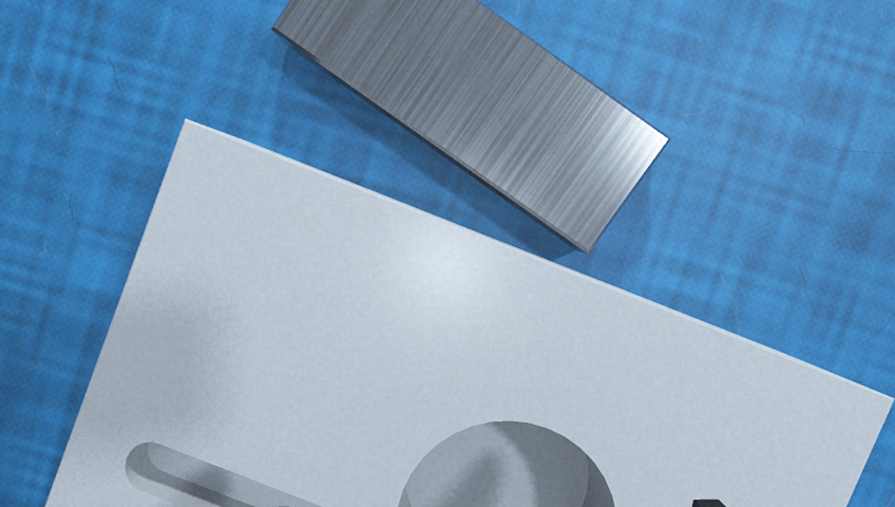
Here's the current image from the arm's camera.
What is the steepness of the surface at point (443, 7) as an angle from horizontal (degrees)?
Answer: 0
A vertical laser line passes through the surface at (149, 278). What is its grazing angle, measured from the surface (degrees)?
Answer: 90
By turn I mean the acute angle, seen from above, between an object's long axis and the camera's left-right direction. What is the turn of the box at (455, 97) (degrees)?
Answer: 35
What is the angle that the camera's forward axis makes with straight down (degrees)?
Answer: 4
